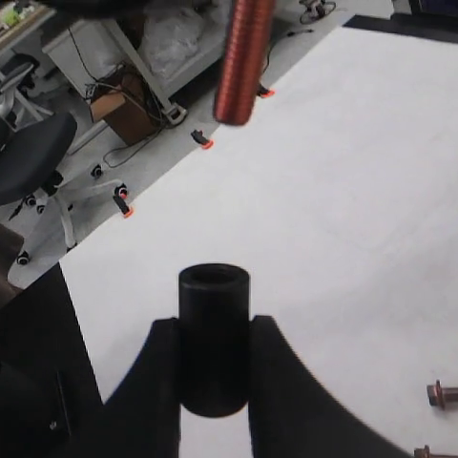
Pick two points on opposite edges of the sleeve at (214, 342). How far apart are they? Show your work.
Real size ≈ 3.5 cm
Endpoints: (214, 263), (214, 417)
Size in the image = 417 - 263 = 154 px
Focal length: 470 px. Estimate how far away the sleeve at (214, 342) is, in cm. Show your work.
Distance = focal length · real size / size in the image = 470 · 3.5 / 154 = 10.7 cm
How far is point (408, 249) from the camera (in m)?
0.444
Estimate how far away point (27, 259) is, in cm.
250.7
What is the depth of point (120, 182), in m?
2.389
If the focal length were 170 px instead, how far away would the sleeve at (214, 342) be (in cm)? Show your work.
Distance = focal length · real size / size in the image = 170 · 3.5 / 154 = 3.9 cm
